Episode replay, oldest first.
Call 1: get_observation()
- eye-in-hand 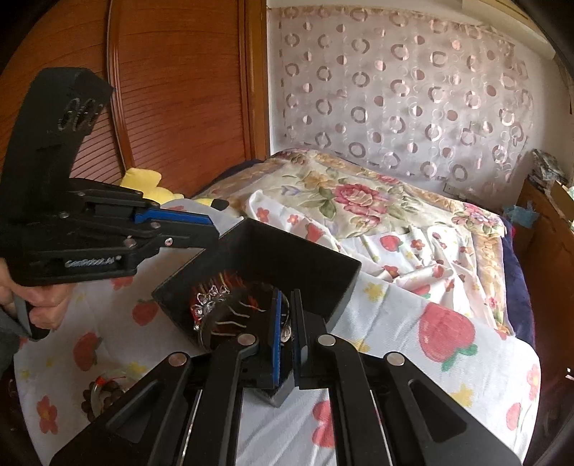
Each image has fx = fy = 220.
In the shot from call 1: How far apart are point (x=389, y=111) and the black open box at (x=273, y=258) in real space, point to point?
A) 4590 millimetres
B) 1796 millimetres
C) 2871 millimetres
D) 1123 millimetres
B
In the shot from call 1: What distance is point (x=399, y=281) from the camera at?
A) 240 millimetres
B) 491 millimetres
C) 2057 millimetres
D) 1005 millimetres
B
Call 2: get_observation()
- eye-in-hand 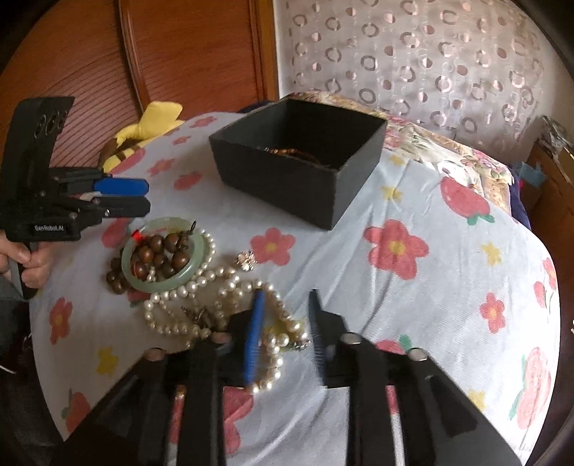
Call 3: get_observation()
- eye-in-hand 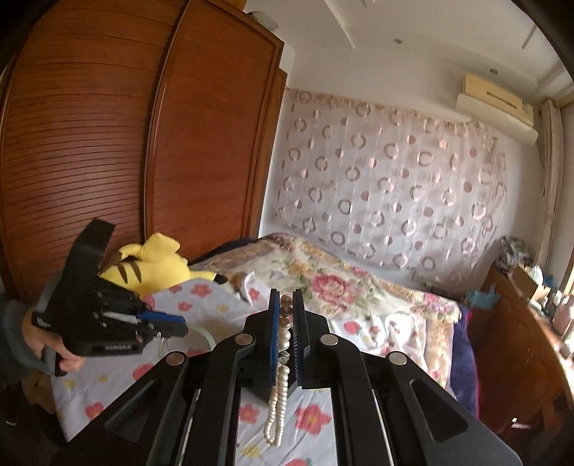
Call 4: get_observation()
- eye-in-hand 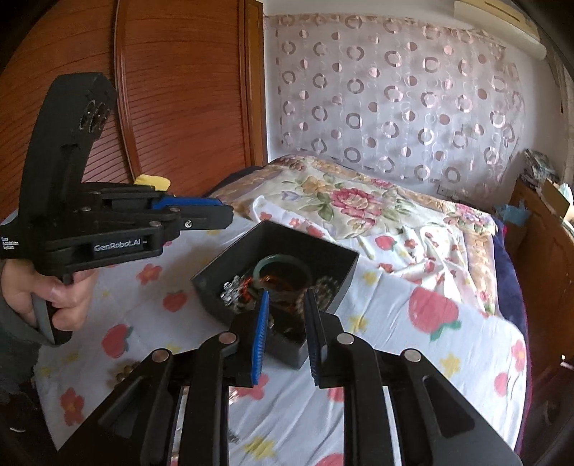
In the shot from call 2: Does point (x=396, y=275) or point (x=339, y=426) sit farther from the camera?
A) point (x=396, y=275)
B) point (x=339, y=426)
A
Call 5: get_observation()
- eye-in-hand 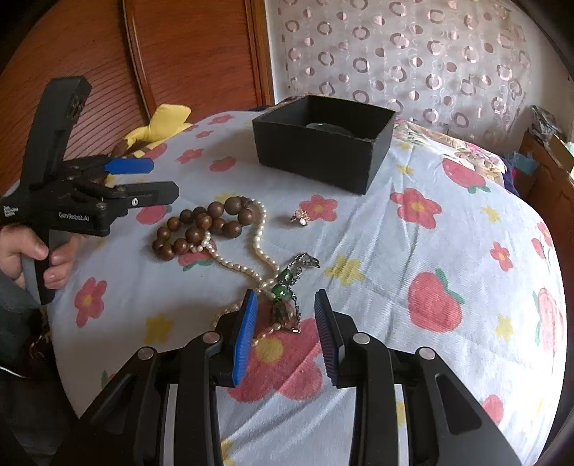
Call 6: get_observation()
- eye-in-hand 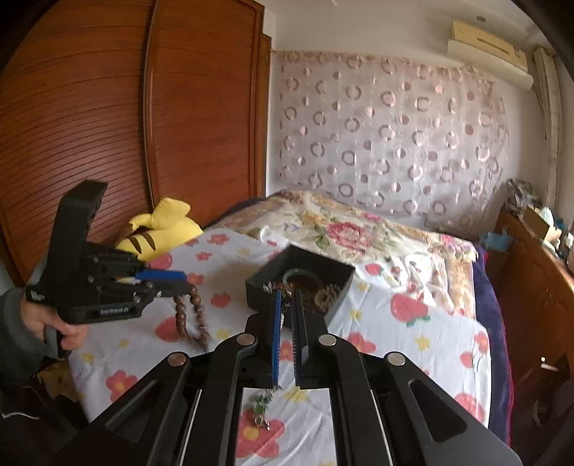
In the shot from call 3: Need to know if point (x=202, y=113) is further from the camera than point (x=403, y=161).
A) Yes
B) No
B
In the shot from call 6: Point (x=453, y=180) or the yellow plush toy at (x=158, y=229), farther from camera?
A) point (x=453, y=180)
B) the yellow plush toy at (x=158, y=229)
A
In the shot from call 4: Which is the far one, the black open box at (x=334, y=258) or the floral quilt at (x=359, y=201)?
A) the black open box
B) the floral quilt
B
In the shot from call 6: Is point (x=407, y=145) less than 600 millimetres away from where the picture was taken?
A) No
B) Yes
A
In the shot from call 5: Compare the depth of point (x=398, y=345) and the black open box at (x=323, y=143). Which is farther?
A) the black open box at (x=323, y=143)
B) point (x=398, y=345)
A
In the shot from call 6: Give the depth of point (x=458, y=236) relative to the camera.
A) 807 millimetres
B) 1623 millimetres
B
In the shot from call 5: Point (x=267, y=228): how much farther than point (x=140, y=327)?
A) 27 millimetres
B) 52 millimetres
B
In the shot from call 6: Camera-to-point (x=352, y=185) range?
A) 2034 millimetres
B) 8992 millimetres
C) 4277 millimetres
A
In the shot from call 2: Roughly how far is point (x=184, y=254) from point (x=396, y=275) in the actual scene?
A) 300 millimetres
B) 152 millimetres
B
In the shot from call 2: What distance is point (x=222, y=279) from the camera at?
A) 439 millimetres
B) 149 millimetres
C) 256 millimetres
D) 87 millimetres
B
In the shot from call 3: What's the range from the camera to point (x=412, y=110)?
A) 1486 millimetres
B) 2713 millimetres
A
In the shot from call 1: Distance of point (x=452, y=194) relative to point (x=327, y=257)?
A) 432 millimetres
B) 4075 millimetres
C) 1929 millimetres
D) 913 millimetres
C
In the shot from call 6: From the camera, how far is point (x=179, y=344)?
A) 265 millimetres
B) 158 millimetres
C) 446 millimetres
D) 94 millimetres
A
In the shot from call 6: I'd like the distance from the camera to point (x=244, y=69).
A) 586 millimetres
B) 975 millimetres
B
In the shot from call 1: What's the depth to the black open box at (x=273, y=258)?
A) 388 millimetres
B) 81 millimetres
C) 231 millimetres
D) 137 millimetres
C
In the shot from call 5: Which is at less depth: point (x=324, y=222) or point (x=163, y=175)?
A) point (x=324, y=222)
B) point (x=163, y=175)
A
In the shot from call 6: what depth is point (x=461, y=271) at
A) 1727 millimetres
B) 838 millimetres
B
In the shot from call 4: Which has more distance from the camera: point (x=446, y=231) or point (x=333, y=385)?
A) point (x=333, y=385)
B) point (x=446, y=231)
B
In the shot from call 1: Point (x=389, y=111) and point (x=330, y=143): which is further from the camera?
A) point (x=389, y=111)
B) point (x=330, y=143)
B
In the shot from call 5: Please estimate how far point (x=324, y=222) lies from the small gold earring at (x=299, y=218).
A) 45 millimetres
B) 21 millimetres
B
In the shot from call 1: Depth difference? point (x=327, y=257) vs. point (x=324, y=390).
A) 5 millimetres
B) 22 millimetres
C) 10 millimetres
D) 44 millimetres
D
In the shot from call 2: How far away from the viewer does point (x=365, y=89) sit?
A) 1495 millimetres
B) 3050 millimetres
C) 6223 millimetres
A
